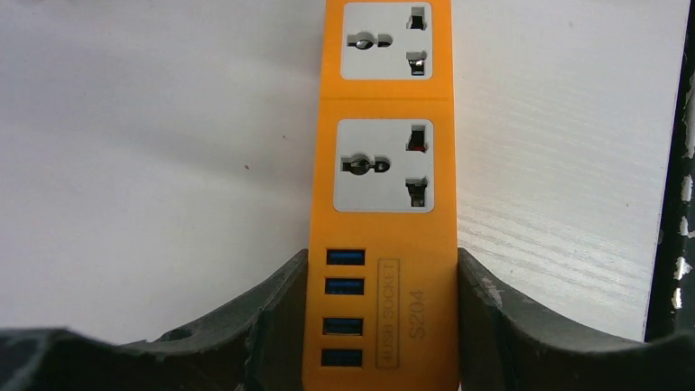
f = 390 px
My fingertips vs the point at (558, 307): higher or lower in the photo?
Higher
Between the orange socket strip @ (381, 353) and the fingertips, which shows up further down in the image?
The orange socket strip @ (381, 353)
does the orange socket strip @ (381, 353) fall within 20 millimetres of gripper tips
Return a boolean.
False
